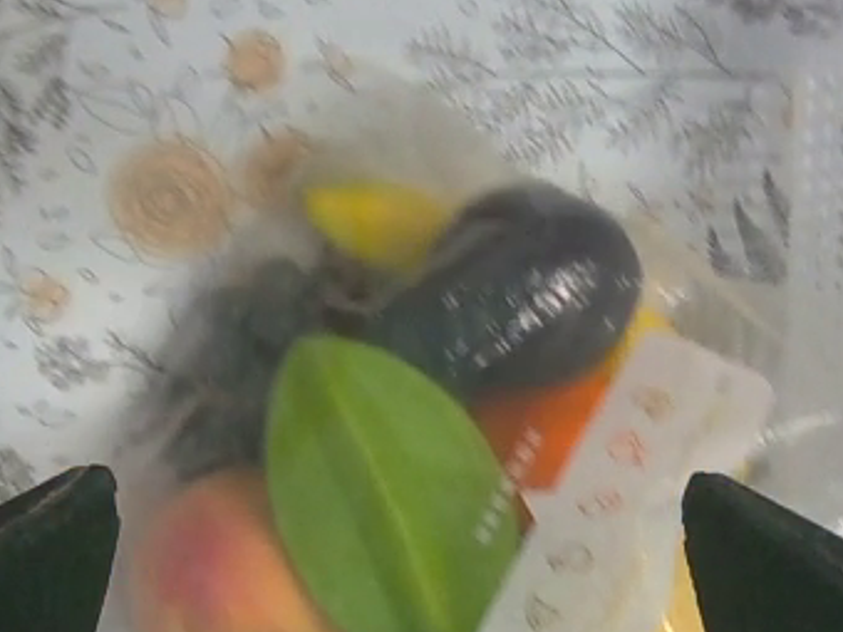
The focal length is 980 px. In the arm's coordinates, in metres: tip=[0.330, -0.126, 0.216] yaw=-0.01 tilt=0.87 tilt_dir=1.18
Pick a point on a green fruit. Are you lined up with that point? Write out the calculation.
Green fruit: pixel (395, 526)
Going straight down, the gripper lands at: (180, 388)
Error right in the picture ~ 0.040 m
Error up in the picture ~ -0.031 m
Picture right, in the arm's axes = (cos(yaw), sin(yaw)) = (cos(-0.01), sin(-0.01)) = (1.000, -0.010)
Picture up, in the arm's axes = (-sin(yaw), cos(yaw)) = (0.010, 1.000)
Move = error right * picture right + error up * picture up = 0.040 * (1.000, -0.010) + (-0.031) * (0.010, 1.000) = (0.040, -0.031) m
Goal = tip + move = (0.330, -0.126) + (0.040, -0.031) = (0.370, -0.157) m
Length of the move = sqrt(0.040**2 + (-0.031)**2) = 0.051 m
Lined up (within 0.02 m)? 0.051 >= 0.02, so no
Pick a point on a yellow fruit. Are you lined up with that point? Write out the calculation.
Yellow fruit: pixel (385, 224)
Going straight down, the gripper lands at: (180, 388)
Error right in the picture ~ 0.064 m
Error up in the picture ~ 0.053 m
Picture right, in the arm's axes = (cos(yaw), sin(yaw)) = (cos(-0.01), sin(-0.01)) = (1.000, -0.010)
Picture up, in the arm's axes = (-sin(yaw), cos(yaw)) = (0.010, 1.000)
Move = error right * picture right + error up * picture up = 0.064 * (1.000, -0.010) + 0.053 * (0.010, 1.000) = (0.065, 0.052) m
Goal = tip + move = (0.330, -0.126) + (0.065, 0.052) = (0.395, -0.074) m
Length of the move = sqrt(0.065**2 + 0.052**2) = 0.083 m
Lined up (within 0.02 m)? 0.083 >= 0.02, so no
